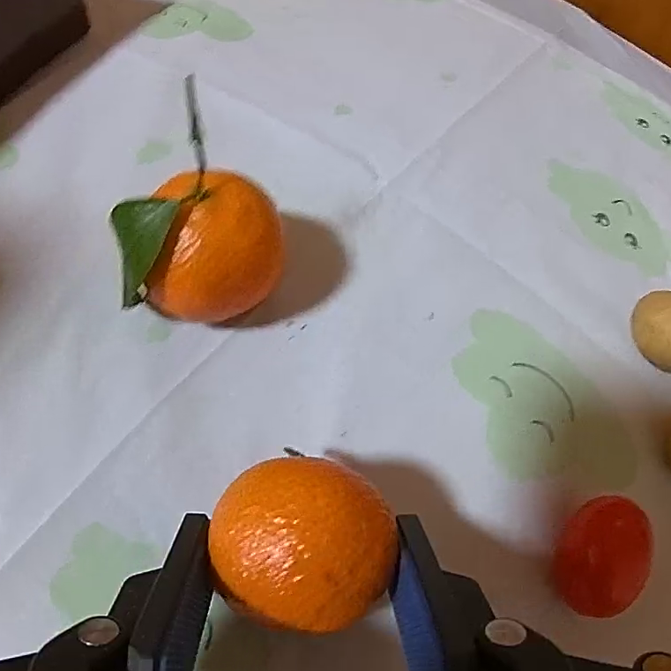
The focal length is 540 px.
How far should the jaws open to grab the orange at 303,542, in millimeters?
37 millimeters.
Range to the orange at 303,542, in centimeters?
9.7 centimeters.
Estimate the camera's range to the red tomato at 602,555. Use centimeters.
11.2 centimeters.
